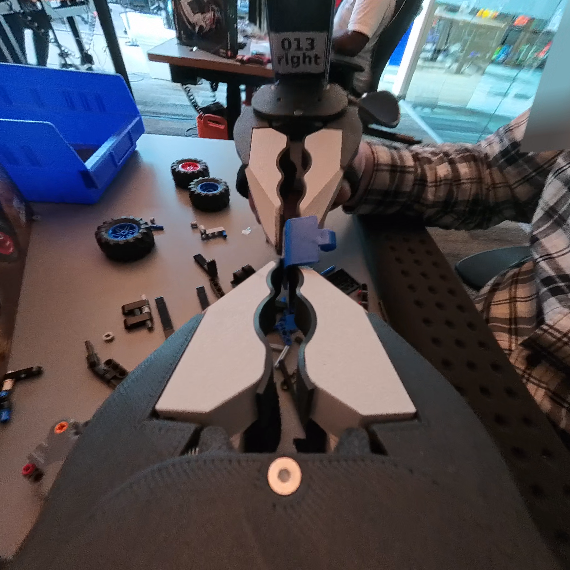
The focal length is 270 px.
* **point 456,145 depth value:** 0.353 m
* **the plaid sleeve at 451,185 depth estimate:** 0.335 m
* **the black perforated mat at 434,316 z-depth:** 0.256 m
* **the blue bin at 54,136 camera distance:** 0.289 m
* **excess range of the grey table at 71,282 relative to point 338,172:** 0.107 m
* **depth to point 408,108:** 3.471 m
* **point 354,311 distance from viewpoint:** 0.096 m
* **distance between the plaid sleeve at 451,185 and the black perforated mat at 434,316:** 0.185 m
